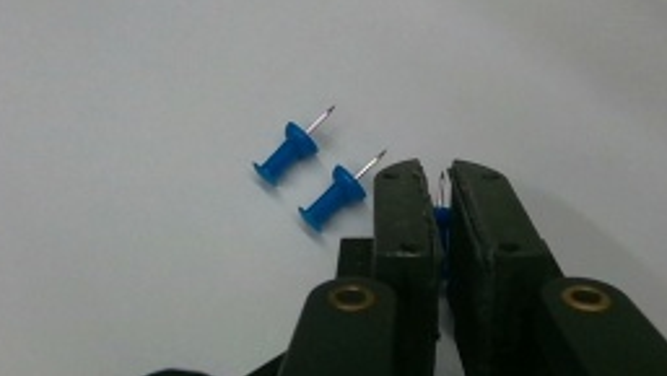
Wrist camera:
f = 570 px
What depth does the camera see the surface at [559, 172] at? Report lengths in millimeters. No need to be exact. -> The camera is 116 millimetres from the surface at [559, 172].
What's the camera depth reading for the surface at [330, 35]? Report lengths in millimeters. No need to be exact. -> I'd estimate 144 millimetres.
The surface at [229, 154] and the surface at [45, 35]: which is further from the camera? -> My answer is the surface at [45, 35].
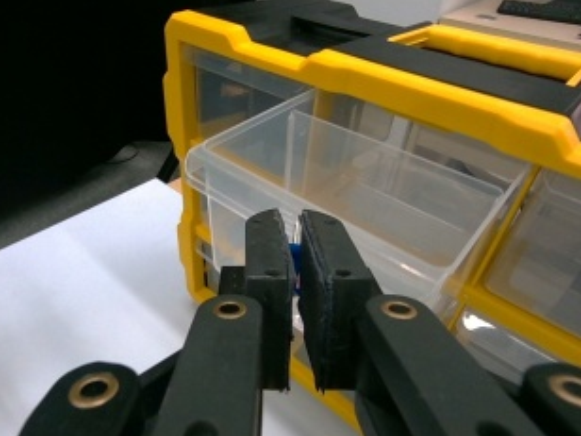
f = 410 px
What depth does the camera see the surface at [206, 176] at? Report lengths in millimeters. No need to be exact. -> The camera is 174 millimetres from the surface at [206, 176].
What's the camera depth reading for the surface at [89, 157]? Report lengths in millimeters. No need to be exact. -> I'd estimate 1584 millimetres.
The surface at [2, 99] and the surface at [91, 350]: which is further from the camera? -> My answer is the surface at [2, 99].
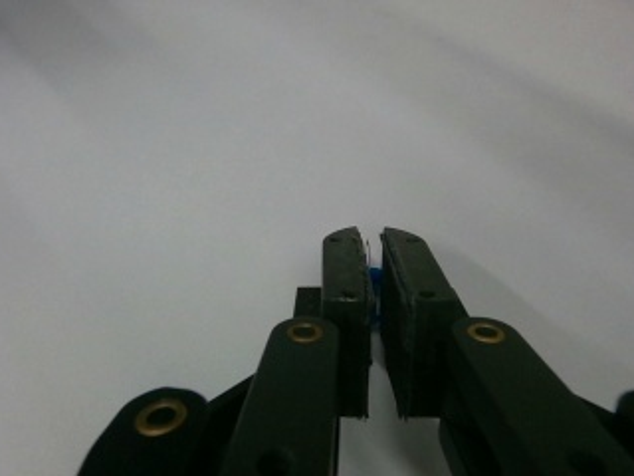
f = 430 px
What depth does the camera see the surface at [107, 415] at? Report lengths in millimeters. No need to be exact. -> The camera is 107 millimetres from the surface at [107, 415].
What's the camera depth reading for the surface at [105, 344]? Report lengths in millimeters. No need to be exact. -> I'd estimate 117 millimetres.
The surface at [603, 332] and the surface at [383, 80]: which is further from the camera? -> My answer is the surface at [383, 80].
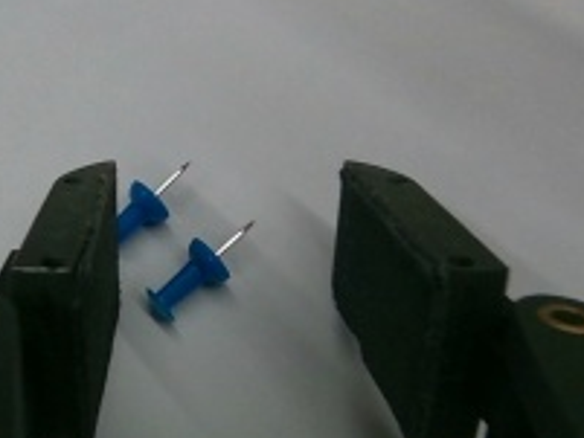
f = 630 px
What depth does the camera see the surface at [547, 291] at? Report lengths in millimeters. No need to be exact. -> The camera is 117 millimetres from the surface at [547, 291].
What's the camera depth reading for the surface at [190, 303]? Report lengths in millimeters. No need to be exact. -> I'd estimate 109 millimetres.
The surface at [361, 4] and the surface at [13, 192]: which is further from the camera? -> My answer is the surface at [361, 4].
